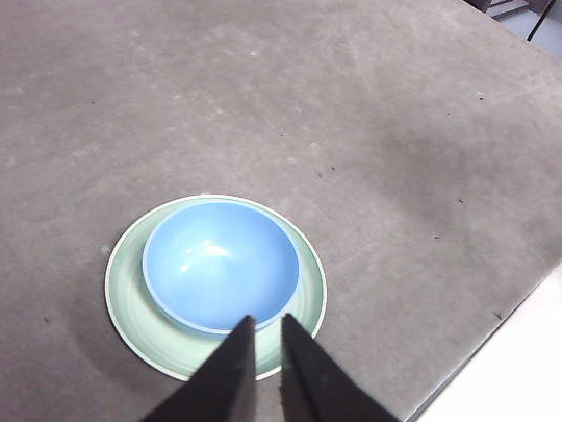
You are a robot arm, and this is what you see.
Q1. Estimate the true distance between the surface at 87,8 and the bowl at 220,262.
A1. 49.5 cm

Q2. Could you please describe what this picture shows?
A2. A light blue bowl sits on a pale green plate on a grey-brown surface, with the dark, blurry tips of a gripper at the bottom edge.

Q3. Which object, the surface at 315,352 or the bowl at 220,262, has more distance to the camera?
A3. the bowl at 220,262

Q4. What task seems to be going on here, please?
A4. Possibly stacking or unstacking dishes.

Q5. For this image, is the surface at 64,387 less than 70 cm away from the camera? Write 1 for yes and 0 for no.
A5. 1

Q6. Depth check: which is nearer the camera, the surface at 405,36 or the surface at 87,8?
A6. the surface at 87,8

